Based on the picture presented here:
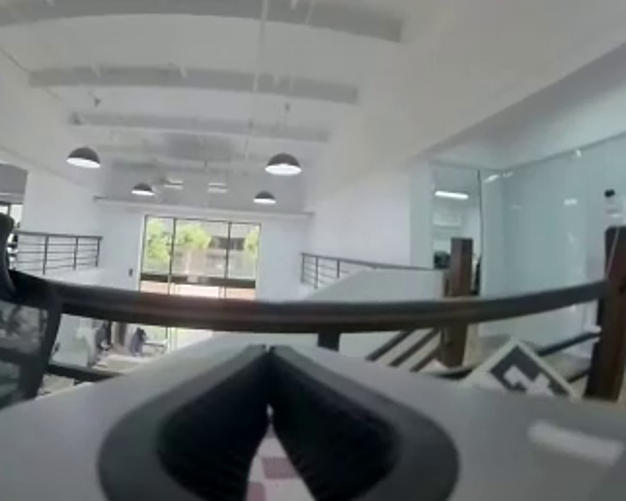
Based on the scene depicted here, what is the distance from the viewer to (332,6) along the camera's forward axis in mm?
2479

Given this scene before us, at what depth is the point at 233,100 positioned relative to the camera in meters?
4.17

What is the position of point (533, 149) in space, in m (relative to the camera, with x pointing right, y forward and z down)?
(2.871, 3.284, -1.173)

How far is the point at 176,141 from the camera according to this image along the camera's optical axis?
5.18 metres

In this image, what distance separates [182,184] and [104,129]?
1.93m

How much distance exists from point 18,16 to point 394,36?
448.3cm

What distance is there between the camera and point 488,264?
3.87 m

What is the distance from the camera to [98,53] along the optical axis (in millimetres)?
2755

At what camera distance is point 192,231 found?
5652 millimetres

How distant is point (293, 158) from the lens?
12.781ft

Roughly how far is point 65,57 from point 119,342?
581.6 cm

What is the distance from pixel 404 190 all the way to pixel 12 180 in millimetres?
6208

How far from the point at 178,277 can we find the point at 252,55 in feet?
14.38

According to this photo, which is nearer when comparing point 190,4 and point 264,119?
point 190,4

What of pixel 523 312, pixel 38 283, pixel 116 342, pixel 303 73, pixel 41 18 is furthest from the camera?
pixel 116 342

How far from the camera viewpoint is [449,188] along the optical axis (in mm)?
4033

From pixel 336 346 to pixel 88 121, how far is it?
576.2 centimetres

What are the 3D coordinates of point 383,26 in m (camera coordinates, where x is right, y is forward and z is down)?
(0.894, 2.769, -2.492)

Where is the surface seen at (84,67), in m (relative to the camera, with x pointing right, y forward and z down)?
(-3.342, 3.006, -2.659)

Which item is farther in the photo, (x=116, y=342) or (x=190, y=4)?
(x=116, y=342)

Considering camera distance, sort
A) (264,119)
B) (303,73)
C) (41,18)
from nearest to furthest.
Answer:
(41,18), (303,73), (264,119)

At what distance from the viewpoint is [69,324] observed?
17.557 ft

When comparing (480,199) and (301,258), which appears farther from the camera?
(301,258)
